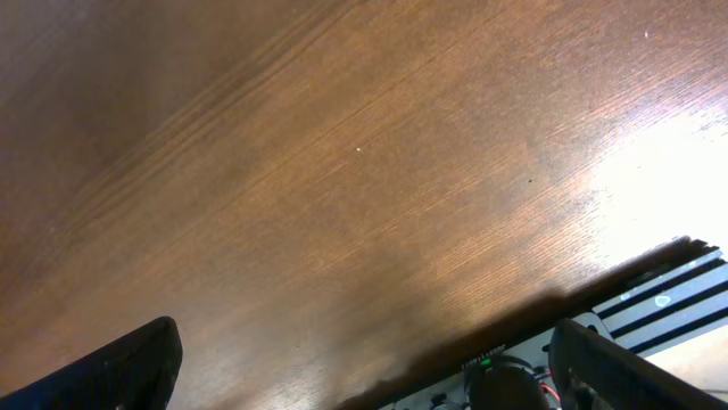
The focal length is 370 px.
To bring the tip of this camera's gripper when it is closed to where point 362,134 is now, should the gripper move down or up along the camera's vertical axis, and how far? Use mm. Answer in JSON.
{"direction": "up", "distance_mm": 97}

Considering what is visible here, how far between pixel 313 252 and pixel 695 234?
12.83 inches

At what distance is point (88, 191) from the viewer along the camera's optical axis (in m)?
0.405

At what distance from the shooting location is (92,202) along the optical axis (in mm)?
406

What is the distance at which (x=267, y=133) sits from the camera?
1.151ft

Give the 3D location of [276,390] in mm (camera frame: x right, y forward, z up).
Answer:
(-92, 405, -205)

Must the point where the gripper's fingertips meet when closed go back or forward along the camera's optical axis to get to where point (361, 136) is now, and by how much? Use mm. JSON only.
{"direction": "forward", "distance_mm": 239}

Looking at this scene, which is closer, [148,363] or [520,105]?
[148,363]

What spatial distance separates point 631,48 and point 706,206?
13.9cm

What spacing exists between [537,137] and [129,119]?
393 millimetres

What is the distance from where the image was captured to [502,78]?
0.991 ft

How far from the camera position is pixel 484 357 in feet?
1.093

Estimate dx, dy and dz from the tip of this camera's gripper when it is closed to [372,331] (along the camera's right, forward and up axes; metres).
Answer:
(0.012, 0.274, -0.093)

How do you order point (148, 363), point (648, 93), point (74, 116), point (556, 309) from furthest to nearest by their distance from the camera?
point (74, 116) → point (556, 309) → point (648, 93) → point (148, 363)

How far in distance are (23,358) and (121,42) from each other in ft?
1.394

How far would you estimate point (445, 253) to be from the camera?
339 mm

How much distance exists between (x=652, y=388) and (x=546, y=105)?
282 mm

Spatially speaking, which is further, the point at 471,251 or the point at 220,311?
the point at 220,311

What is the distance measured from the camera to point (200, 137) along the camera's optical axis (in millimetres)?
365

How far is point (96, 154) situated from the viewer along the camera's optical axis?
1.291ft

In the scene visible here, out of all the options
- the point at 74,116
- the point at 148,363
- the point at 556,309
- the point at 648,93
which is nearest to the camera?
the point at 148,363

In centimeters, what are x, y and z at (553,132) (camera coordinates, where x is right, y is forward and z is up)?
(15.9, 30.2, 5.9)

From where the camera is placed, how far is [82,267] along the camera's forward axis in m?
0.426

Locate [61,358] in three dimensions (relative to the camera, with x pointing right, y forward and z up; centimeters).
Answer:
(-37.6, 46.0, -19.4)

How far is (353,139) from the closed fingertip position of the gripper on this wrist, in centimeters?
25.8

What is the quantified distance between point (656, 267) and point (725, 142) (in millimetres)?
107

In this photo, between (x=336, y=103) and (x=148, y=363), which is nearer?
(x=148, y=363)
